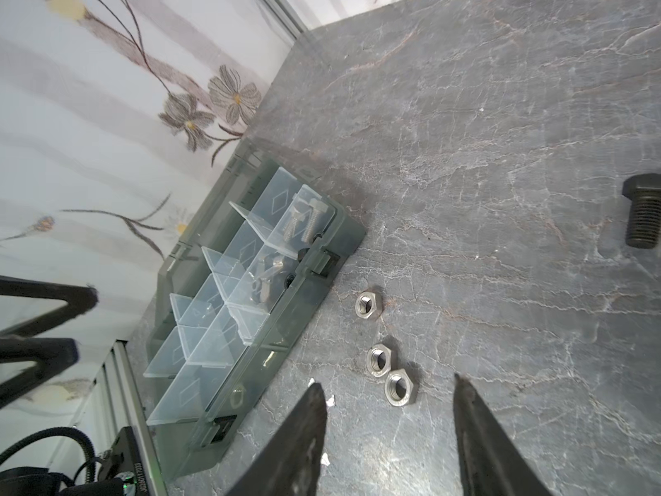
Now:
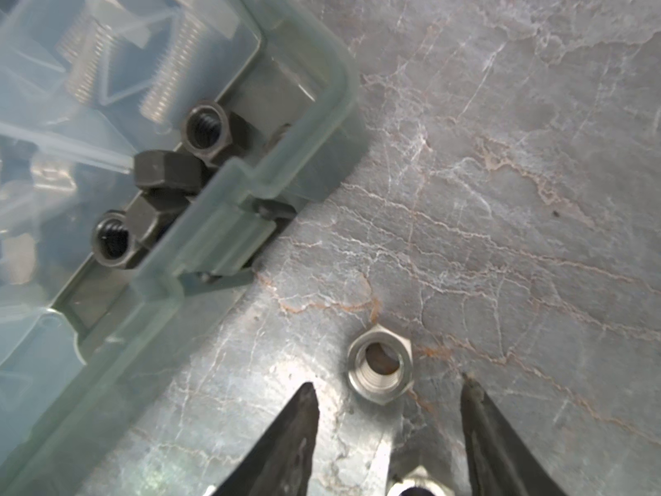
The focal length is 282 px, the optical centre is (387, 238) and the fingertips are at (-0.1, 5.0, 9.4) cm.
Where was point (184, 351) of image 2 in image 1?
[306, 316]
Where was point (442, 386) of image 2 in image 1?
[393, 316]
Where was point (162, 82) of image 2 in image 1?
[307, 229]
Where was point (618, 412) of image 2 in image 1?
[460, 312]
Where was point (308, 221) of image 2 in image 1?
[348, 264]
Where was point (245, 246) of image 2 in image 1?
[322, 263]
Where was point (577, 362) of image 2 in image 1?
[442, 294]
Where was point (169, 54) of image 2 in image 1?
[309, 221]
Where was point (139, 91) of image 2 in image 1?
[301, 232]
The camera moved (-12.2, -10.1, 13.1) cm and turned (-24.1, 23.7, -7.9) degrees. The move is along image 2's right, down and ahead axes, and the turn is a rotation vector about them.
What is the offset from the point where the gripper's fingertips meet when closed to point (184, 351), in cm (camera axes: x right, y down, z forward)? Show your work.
Same point in image 1: (306, 316)
Lens distortion: small
Without the rotation = (306, 316) rotated by (24.1, -23.7, 7.9) degrees = (151, 174)
Disparity in y = 174 - 351 = -177 px
Pixels from centre = 174 - 238 = -64 px
Depth = (focal length · move down - pixels from centre · move ahead) / disparity = (282 · (-10.1) - (-64) · 13.1) / (-177) = (-2848.2 - (-838.4)) / (-177) = -2009.8 / (-177) = 11.4 cm
Right of the camera ≈ -8.3 cm
Down from the camera ≈ 4.3 cm
Offset = (right, down, depth) - fingertips = (-8.3, 4.3, 11.4) - (-0.1, 5.0, 9.4) = (-8.2, -0.7, 2.0) cm
Would closing now pinch that exact spot? no
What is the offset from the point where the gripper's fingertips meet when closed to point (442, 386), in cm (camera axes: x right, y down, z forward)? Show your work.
Same point in image 1: (393, 316)
Lens distortion: small
Without the rotation = (393, 316) rotated by (24.1, -23.7, 7.9) degrees = (267, 187)
Disparity in y = 187 - 386 = -199 px
Pixels from centre = 187 - 238 = -51 px
Depth = (focal length · move down - pixels from centre · move ahead) / disparity = (282 · (-10.1) - (-51) · 13.1) / (-199) = (-2848.2 - (-668.1)) / (-199) = -2180.1 / (-199) = 11.0 cm
Right of the camera ≈ 2.1 cm
Down from the camera ≈ 5.4 cm
Offset = (right, down, depth) - fingertips = (2.1, 5.4, 11.0) - (-0.1, 5.0, 9.4) = (2.2, 0.4, 1.6) cm
Would closing now pinch that exact spot? maybe
